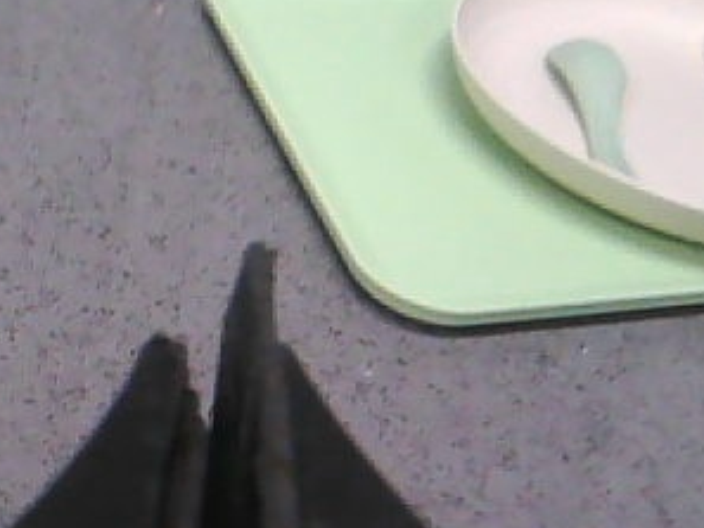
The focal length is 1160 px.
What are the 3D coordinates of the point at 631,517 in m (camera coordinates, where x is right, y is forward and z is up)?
(0.083, 0.373, -0.076)

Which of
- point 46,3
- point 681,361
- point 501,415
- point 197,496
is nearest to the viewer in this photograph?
point 197,496

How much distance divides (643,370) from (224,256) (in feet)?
0.504

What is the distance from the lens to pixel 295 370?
11.0 cm

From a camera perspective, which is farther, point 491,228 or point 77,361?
point 491,228

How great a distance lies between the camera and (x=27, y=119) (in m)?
0.467

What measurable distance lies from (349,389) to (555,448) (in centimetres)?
6.8

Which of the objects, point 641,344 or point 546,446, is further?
point 641,344

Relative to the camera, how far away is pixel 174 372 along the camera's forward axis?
11.4cm

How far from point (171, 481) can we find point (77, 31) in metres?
0.465

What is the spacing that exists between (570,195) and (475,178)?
41 mm

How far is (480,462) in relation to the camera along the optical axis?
14.80 inches

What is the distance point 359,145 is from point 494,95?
60 mm

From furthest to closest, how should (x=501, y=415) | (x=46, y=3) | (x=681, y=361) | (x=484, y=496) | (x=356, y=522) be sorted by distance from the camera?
(x=46, y=3) > (x=681, y=361) > (x=501, y=415) > (x=484, y=496) > (x=356, y=522)

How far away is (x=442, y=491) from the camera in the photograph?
0.364 metres

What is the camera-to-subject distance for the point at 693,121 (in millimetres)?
570

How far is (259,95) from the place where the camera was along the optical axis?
49.9cm

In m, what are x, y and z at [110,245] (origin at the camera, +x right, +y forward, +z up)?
(-0.088, 0.417, 0.007)

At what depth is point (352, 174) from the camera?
478 mm

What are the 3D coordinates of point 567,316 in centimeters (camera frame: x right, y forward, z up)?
(7.7, 43.5, -1.8)

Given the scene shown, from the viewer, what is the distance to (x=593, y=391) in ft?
1.359

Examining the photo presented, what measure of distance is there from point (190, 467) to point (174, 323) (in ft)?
0.953

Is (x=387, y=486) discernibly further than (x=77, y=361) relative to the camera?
No
